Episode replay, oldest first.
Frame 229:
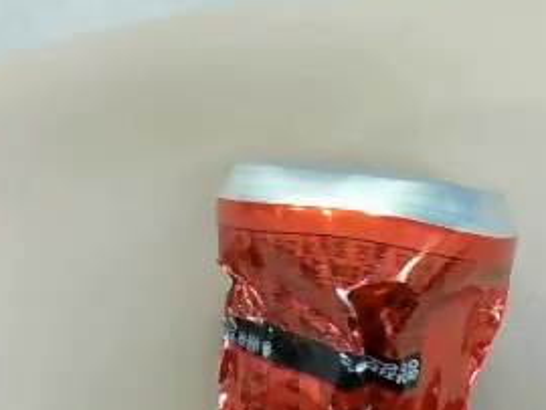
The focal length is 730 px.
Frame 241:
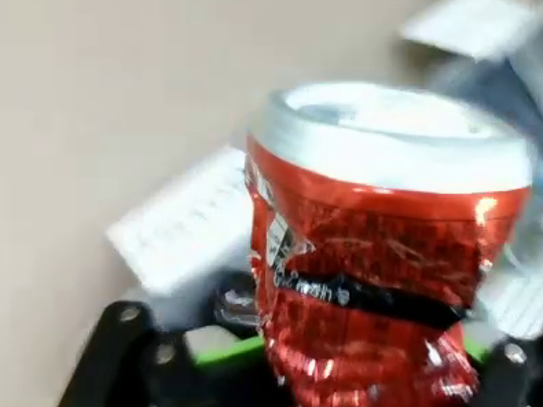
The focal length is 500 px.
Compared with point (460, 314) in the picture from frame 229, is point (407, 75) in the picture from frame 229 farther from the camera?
Yep.

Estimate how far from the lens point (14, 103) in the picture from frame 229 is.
About 16.7 cm.

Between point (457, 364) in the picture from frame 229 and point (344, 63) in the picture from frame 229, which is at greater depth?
Point (344, 63) in the picture from frame 229.

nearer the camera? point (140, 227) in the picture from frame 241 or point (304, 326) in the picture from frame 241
Point (304, 326) in the picture from frame 241.

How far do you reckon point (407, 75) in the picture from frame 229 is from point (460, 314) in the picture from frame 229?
About 6.4 cm.

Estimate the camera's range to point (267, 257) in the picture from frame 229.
About 11.1 cm.

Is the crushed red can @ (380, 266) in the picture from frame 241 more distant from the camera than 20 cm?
Nope.

